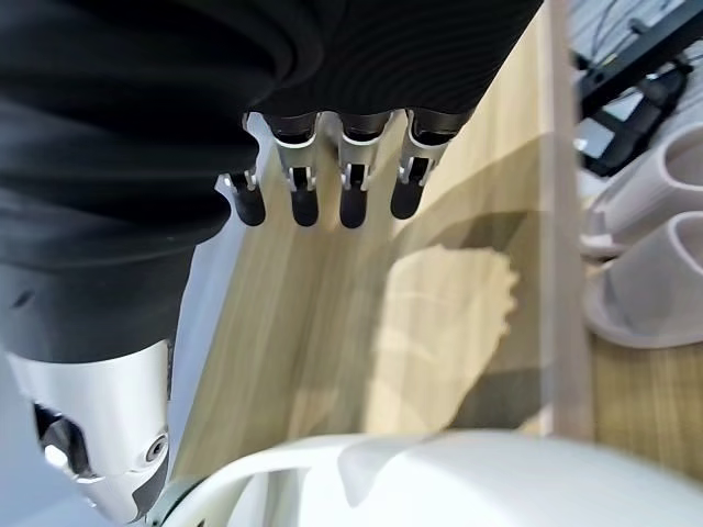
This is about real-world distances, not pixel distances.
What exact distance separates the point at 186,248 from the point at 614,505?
0.365ft

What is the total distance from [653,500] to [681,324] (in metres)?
0.351

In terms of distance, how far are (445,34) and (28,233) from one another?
7.8cm

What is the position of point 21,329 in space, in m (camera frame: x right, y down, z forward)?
(-0.056, 0.009, 0.062)

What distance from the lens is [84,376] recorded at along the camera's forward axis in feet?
0.232

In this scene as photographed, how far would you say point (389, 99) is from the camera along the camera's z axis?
0.264ft

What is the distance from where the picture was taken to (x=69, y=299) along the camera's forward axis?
0.202ft

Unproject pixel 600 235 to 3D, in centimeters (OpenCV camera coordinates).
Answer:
(31.9, -5.4, 42.0)

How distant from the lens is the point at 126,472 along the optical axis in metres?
0.087

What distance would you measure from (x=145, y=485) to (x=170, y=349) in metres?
0.040

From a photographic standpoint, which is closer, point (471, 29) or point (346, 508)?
point (471, 29)

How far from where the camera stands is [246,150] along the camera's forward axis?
0.064 m

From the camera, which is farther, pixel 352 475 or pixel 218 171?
pixel 352 475

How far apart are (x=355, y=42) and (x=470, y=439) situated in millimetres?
104

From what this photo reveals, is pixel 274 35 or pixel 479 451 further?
pixel 479 451

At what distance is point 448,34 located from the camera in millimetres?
64

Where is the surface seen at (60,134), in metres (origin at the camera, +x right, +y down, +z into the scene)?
(-0.037, -0.020, 0.047)

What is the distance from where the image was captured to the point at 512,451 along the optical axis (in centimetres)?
9.4

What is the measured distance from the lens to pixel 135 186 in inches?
2.24

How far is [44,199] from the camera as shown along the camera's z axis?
2.03 inches
